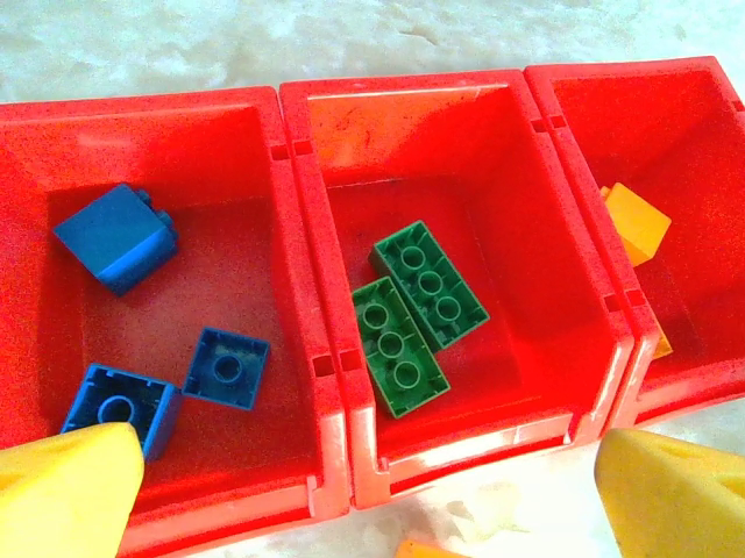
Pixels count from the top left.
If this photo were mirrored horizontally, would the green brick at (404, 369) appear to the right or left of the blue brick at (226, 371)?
Left
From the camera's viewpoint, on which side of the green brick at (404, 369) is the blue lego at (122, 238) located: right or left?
Left
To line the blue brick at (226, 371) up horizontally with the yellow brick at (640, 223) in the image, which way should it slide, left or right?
Right
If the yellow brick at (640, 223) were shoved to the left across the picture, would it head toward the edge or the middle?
The middle
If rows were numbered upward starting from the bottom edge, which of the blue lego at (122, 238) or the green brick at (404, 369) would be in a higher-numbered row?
The blue lego
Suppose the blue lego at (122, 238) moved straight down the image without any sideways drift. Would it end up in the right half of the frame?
No
